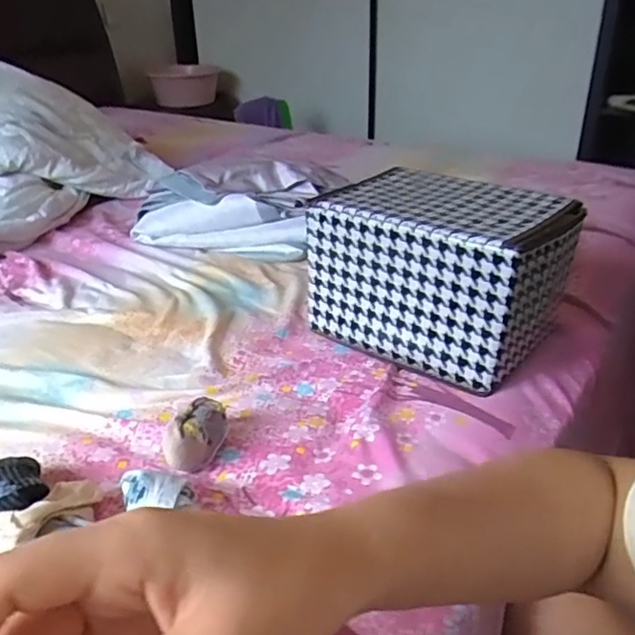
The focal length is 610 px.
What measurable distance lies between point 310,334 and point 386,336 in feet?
0.391

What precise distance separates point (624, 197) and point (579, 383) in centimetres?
77.8

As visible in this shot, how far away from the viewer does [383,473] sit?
55.0cm

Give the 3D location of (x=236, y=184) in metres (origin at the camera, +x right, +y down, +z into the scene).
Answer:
(-0.148, -0.244, 1.122)

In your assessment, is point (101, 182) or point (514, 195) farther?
point (101, 182)

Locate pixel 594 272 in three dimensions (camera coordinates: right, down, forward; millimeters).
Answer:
(432, -71, 956)

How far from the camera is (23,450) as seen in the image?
0.589 metres

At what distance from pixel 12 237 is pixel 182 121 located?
1.250 metres

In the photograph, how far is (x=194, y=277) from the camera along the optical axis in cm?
94.2

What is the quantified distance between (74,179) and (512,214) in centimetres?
93.9

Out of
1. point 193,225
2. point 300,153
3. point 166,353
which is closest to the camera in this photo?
point 166,353

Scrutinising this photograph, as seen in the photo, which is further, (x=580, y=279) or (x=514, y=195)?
(x=580, y=279)

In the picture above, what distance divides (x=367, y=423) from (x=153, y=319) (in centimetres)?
36.1

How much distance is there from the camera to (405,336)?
0.703m

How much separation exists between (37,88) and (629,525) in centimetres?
143.1

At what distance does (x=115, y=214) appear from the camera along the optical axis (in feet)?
4.187

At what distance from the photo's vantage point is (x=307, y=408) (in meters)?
0.645

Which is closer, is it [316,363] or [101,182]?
[316,363]

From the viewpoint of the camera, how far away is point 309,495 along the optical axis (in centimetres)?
52.7

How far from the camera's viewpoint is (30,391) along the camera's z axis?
0.682 meters

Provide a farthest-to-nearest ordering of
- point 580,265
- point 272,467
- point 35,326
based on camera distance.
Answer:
point 580,265 → point 35,326 → point 272,467

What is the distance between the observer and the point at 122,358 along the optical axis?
74.2 cm

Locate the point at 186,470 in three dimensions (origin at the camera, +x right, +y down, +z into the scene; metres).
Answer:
(-0.119, 0.138, 0.553)
